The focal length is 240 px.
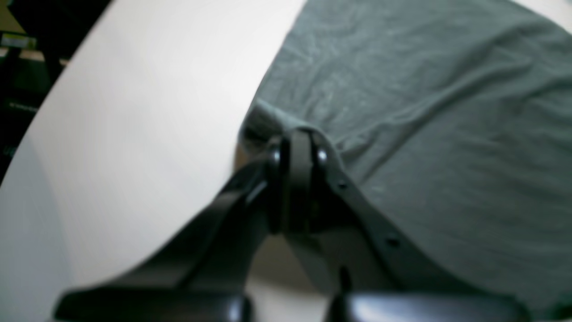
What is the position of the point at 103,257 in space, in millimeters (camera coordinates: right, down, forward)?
(-158, 80, 203)

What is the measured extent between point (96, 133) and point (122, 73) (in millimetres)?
80

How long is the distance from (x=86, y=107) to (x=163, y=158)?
0.382 feet

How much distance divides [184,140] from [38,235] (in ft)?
0.493

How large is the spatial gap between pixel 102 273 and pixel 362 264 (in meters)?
0.228

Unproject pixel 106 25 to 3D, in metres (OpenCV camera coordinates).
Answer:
(-0.236, -0.177, 0.307)

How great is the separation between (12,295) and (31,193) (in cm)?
9.1

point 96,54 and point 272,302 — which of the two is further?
point 96,54

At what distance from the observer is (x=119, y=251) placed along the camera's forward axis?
0.205 metres

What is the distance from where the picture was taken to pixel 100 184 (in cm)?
23.2

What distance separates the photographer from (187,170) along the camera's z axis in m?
0.236

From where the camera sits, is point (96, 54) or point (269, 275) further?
point (96, 54)

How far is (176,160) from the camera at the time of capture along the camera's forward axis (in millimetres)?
241

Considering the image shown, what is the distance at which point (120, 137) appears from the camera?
253 mm

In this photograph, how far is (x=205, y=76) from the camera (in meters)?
0.285

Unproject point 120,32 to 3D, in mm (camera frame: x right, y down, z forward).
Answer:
(-218, -168, 307)

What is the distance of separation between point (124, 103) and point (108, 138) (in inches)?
1.73

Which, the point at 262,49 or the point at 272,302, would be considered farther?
the point at 262,49

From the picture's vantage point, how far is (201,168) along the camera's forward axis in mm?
237

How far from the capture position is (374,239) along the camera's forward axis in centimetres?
6.3

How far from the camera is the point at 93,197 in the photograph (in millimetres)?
226
